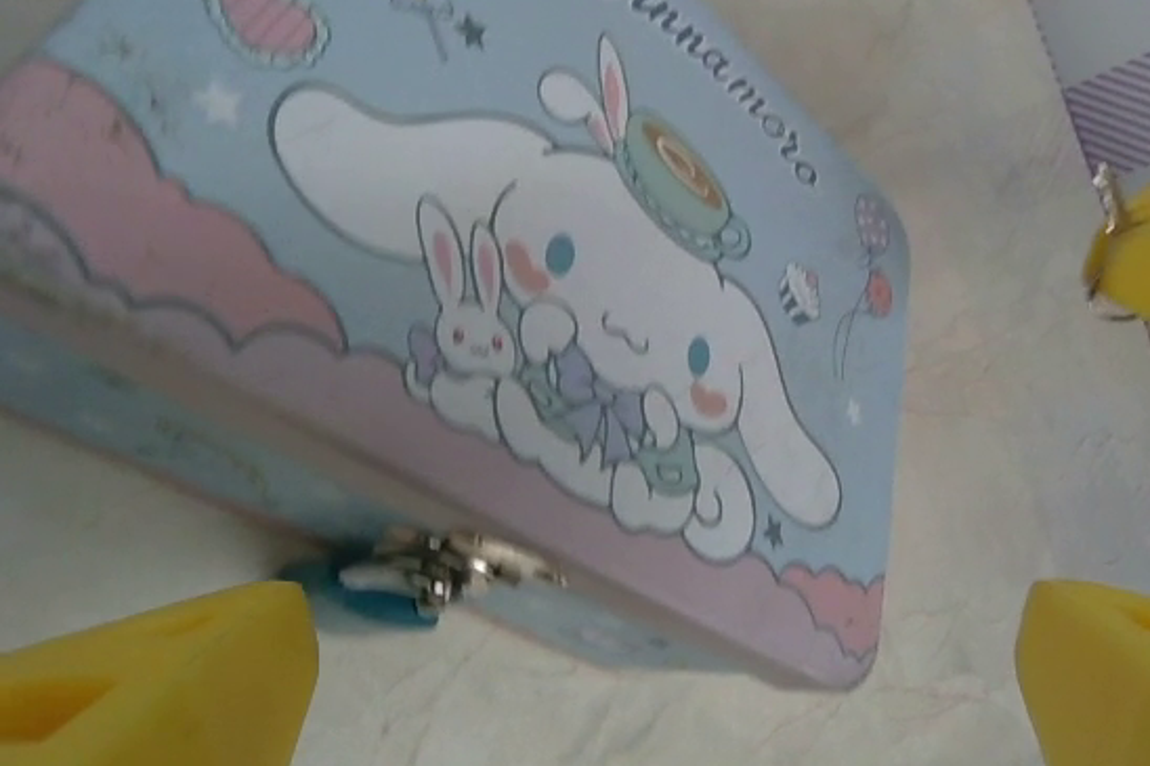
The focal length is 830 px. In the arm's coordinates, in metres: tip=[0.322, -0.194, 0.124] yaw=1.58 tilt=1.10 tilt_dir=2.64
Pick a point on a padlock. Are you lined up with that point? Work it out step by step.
Padlock: pixel (382, 578)
Spot straight below the gripper: (494, 641)
Gap right in the image ≈ 0.003 m
Gap up in the image ≈ 0.013 m
Image right, in the arm's axes = (cos(yaw), sin(yaw)) = (cos(1.58), sin(1.58)) = (-0.009, 1.000)
Image up, in the arm's axes = (-sin(yaw), cos(yaw)) = (-1.000, -0.009)
Move = gap right · image right + gap up · image up = 0.003 · (-0.009, 1.000) + 0.013 · (-1.000, -0.009) = (-0.013, 0.003) m
Target = tip + move = (0.322, -0.194) + (-0.013, 0.003) = (0.309, -0.191) m
Distance to move = √((-0.013)² + 0.003²) = 0.013 m
Lined up (within 0.02 m)? 0.013 < 0.02, so yes
